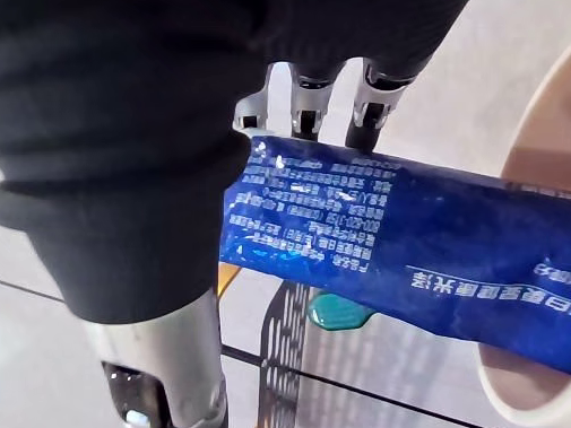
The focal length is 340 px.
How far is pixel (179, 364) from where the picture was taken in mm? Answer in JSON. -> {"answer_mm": 62}
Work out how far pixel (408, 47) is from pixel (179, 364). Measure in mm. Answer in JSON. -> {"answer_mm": 81}
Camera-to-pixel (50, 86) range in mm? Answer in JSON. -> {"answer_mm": 38}
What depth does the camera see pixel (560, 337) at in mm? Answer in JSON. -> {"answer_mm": 103}
